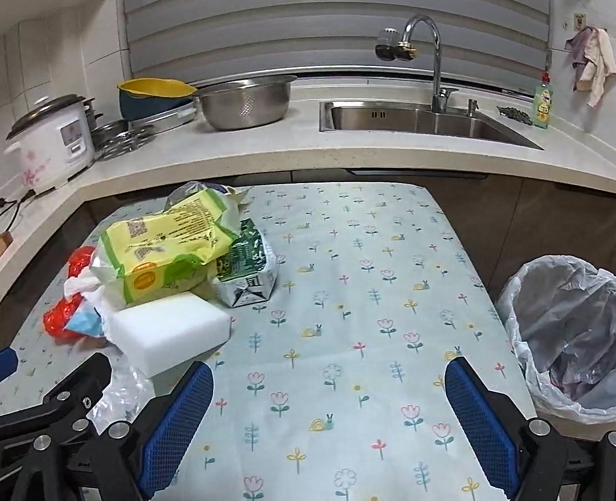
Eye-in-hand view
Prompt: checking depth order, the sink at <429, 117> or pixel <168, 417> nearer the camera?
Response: pixel <168, 417>

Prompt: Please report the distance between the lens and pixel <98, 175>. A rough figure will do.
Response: 62cm

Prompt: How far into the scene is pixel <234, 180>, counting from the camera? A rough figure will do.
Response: 59cm

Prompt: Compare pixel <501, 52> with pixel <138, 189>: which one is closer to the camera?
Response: pixel <138, 189>

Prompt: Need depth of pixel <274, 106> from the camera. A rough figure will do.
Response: 71cm

